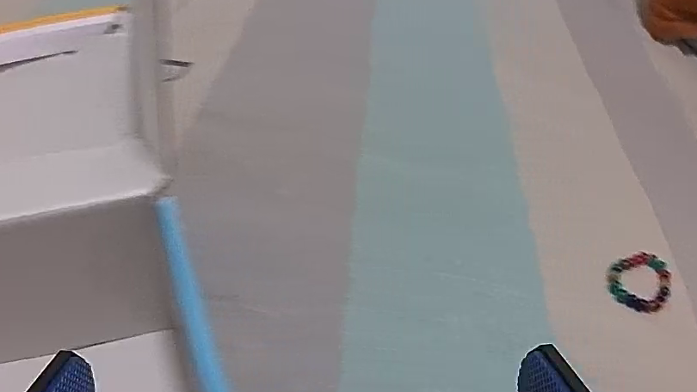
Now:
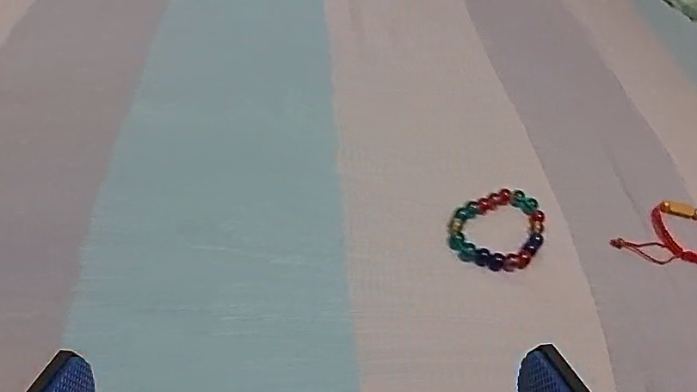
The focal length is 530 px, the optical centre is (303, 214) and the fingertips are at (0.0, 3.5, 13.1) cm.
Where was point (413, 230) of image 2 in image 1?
[583, 276]
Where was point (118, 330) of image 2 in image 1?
[382, 331]
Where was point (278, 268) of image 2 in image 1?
[497, 295]
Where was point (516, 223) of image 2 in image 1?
[651, 279]
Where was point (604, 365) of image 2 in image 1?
out of view
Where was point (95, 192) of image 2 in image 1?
[347, 219]
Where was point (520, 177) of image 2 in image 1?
[652, 243]
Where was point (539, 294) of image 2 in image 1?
[667, 332]
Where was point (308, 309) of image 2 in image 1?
[521, 327]
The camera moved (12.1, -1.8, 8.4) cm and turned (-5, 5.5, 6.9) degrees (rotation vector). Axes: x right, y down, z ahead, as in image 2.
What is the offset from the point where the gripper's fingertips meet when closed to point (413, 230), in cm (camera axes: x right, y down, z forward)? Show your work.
Same point in image 1: (583, 276)
Lens distortion: too large to triangulate
Depth by eye ≈ 30.5 cm
Right of the camera = (x - centre x) × depth / focal length = (413 - 303) × 30.5 / 530 = 6.3 cm
Down from the camera = (y - centre y) × depth / focal length = (230 - 214) × 30.5 / 530 = 0.9 cm
From the fingertips = (right, down, depth) - fingertips = (6.3, 0.9, 30.5) - (0.0, 3.5, 13.1) = (6.3, -2.6, 17.4) cm
Between the fingers? no
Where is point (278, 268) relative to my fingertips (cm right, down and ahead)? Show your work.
Same point in image 1: (497, 295)
Lens distortion: too large to triangulate
Depth by eye ≈ 28.3 cm
Right of the camera = (x - centre x) × depth / focal length = (278 - 303) × 28.3 / 530 = -1.3 cm
Down from the camera = (y - centre y) × depth / focal length = (268 - 214) × 28.3 / 530 = 2.9 cm
From the fingertips = (right, down, depth) - fingertips = (-1.3, 2.9, 28.3) - (0.0, 3.5, 13.1) = (-1.3, -0.6, 15.2) cm
Between the fingers? no
